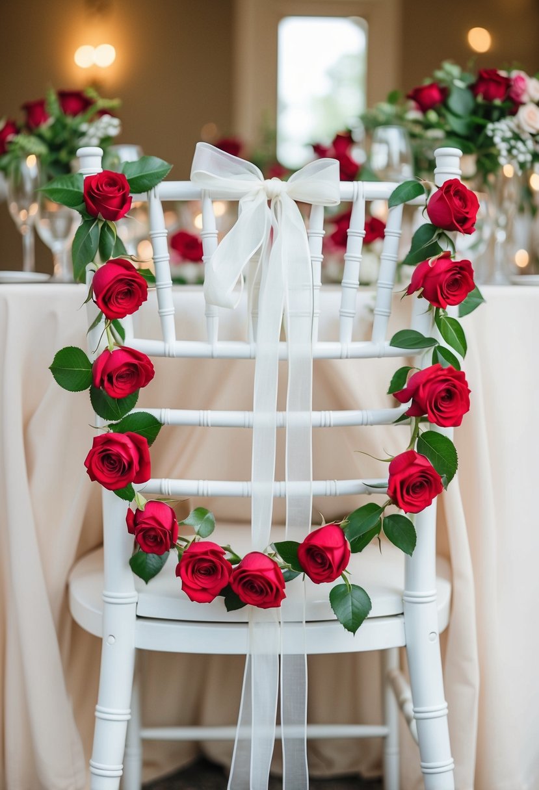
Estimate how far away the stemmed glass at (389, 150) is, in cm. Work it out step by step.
Edges: (391, 125), (392, 182)
Physical size: about 11.1 cm
Size in the image = sqrt((392 - 391)^2 + (182 - 125)^2) = 57 px
Focal length: about 820 px
Depth = focal length * physical size / size in the image = 820 * 11.1 / 57 = 159.7 cm
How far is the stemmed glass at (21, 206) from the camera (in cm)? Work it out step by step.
Edges: (24, 158), (24, 272)
Physical size: about 21.1 cm
Size in the image = 272 - 158 = 114 px
Depth = focal length * physical size / size in the image = 820 * 21.1 / 114 = 151.8 cm
